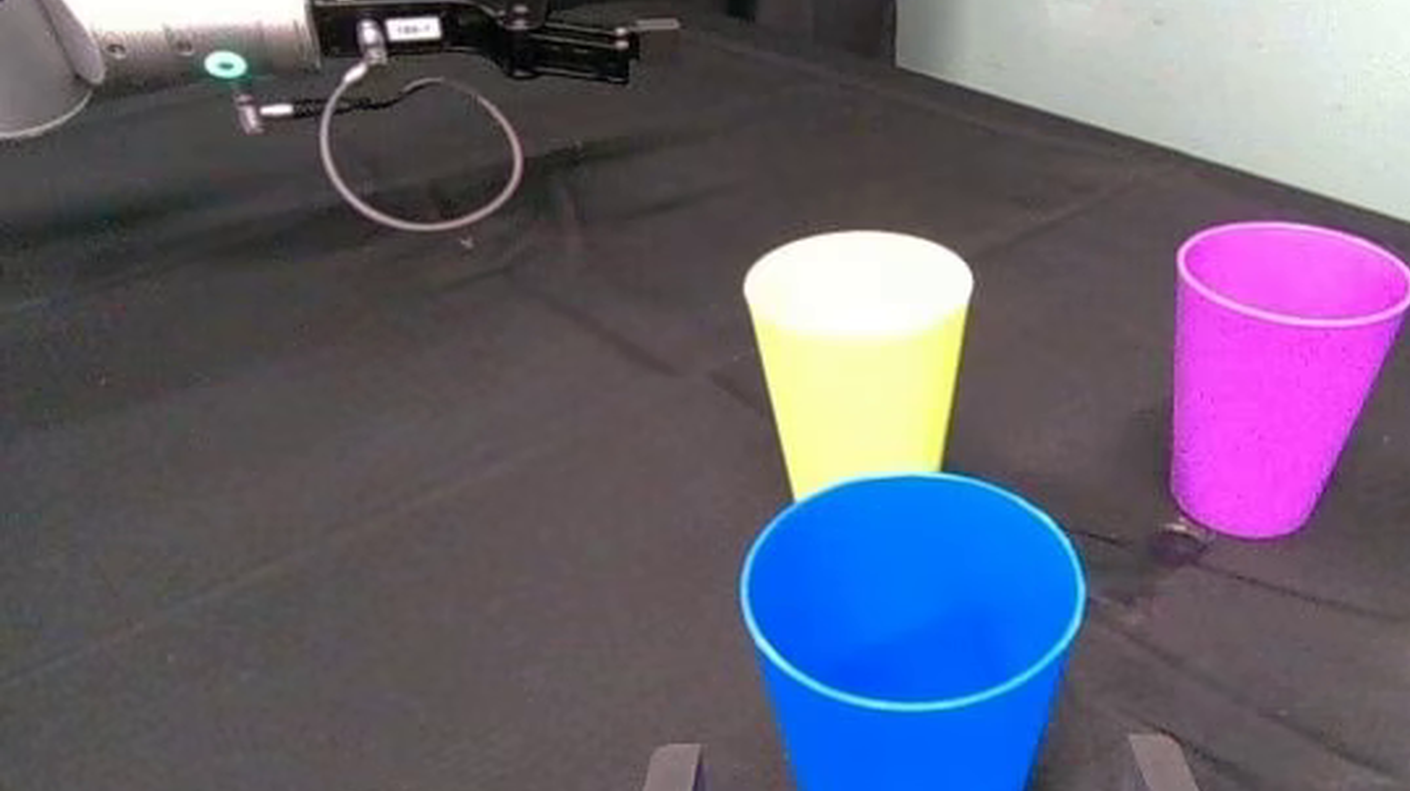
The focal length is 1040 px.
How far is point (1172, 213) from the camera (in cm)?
51.9
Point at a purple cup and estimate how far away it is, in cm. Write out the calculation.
Pixel: (1272, 430)
Endpoints: (1290, 534), (1298, 225)
Size in the image = sqrt((1298 - 1290)^2 + (534 - 225)^2) = 309 px
Physical size ≈ 9.4 cm
Distance = focal length * physical size / size in the image = 1040 * 9.4 / 309 = 31.6 cm
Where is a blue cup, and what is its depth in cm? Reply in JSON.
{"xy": [910, 601], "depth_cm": 23.3}
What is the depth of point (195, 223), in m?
0.55
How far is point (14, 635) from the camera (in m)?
0.30
